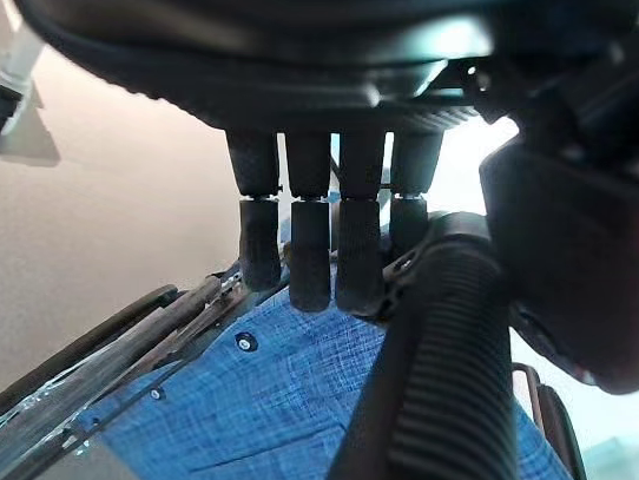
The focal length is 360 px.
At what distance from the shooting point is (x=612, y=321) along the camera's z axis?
0.052m

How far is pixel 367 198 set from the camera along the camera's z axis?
12.1 centimetres

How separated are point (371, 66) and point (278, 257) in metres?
0.091

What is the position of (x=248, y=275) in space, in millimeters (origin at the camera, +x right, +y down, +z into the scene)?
(-26, 13, 134)

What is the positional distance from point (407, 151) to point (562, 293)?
0.074m

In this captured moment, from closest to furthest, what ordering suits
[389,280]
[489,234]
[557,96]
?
1. [557,96]
2. [489,234]
3. [389,280]

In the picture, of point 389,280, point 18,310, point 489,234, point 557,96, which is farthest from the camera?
point 18,310

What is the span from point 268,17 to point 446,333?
52 mm

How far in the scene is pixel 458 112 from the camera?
8.6 cm

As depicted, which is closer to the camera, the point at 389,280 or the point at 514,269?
the point at 514,269

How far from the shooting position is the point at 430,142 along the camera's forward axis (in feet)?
0.382

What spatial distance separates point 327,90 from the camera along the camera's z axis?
0.063 metres

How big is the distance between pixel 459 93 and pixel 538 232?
33mm

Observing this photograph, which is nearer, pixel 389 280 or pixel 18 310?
pixel 389 280

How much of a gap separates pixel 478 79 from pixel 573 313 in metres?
0.043

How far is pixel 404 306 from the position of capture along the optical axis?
0.064 m

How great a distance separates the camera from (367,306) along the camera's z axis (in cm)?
10.4

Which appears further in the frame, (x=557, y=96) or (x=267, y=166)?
(x=267, y=166)

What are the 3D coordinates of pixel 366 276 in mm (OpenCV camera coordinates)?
(15, 11, 109)

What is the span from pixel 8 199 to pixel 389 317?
31.67 inches

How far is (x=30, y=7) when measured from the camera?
0.175ft

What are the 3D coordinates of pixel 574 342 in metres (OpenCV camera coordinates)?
(0.045, 0.018, 0.059)

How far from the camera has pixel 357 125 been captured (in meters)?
0.091
